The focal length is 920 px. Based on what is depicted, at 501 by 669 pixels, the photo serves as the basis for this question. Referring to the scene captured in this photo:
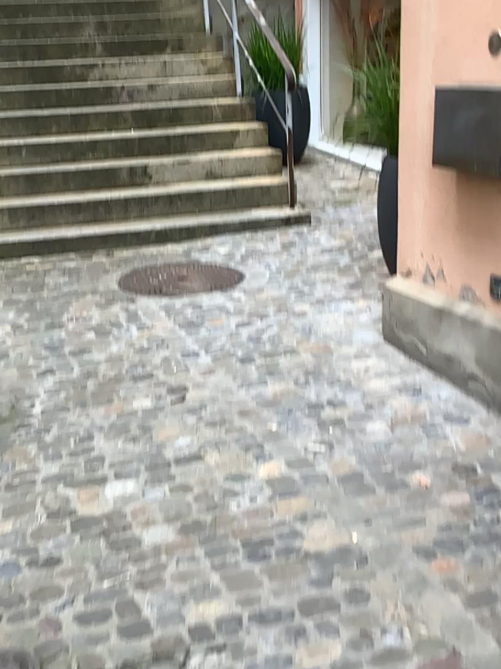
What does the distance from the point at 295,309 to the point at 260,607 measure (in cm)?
237

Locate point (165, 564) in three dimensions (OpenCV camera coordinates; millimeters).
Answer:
(-232, 628, 2512)

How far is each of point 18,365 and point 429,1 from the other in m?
2.21

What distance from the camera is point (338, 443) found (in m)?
3.17

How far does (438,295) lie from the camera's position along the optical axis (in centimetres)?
361

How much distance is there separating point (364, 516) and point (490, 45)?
1.62 metres

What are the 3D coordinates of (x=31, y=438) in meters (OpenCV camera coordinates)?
(-0.78, 0.37, 3.25)

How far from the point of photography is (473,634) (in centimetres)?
224

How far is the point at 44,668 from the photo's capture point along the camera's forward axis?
2129 millimetres

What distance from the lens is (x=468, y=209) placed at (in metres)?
3.40

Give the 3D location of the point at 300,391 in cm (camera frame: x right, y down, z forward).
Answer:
(19, 22, 359)

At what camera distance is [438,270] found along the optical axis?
143 inches

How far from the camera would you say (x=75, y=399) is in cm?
357

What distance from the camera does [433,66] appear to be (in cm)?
342

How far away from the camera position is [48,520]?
2731 mm
